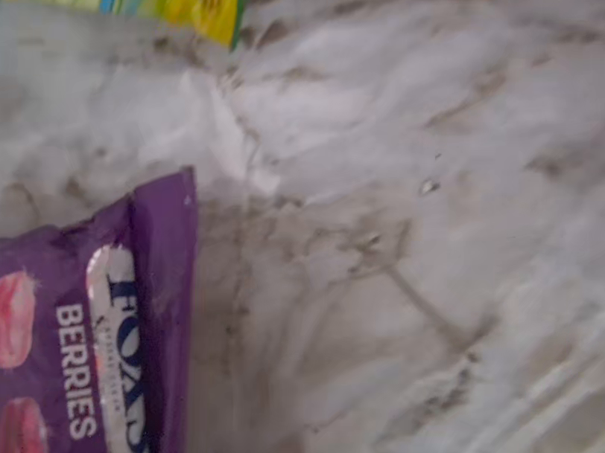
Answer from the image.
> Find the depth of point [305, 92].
12.7cm
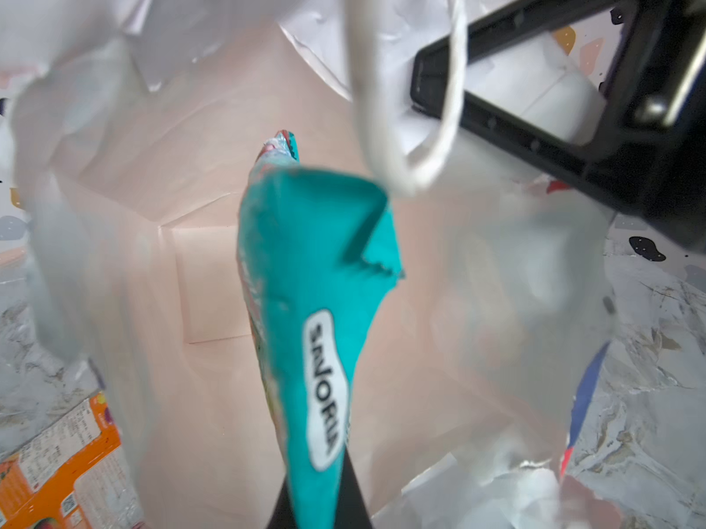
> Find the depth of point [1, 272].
35.2cm
